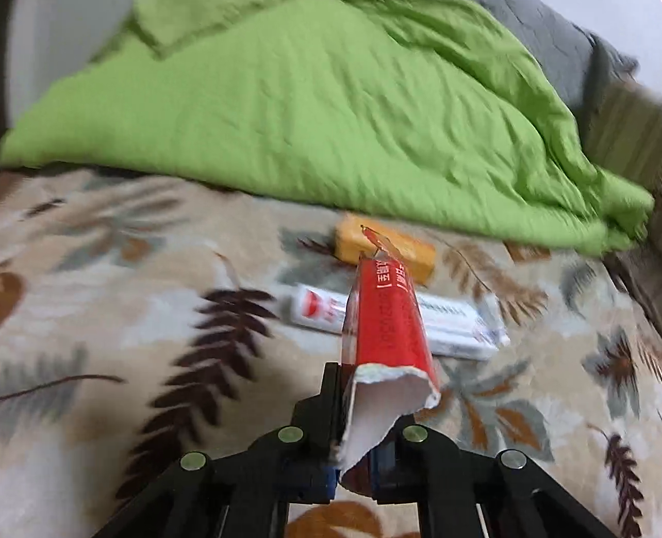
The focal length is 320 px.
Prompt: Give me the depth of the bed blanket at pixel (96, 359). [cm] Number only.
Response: 16.1

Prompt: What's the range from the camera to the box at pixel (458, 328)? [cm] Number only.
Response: 24.3

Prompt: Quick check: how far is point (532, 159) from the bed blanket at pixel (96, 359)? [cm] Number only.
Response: 69.1

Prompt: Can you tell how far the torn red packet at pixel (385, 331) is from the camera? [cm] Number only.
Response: 7.1

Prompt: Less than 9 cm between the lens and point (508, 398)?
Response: no

